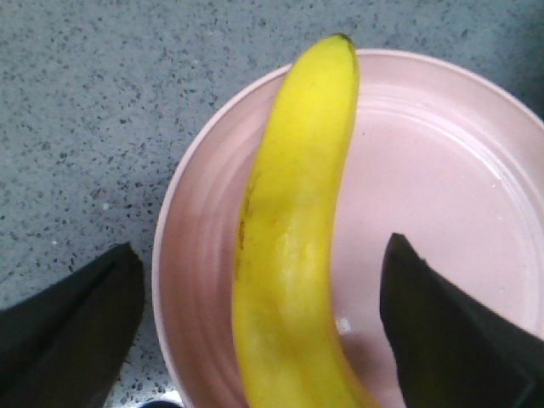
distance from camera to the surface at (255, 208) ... 0.157 metres.
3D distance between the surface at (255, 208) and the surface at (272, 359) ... 0.053 metres.
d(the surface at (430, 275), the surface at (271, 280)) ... 0.066 metres.
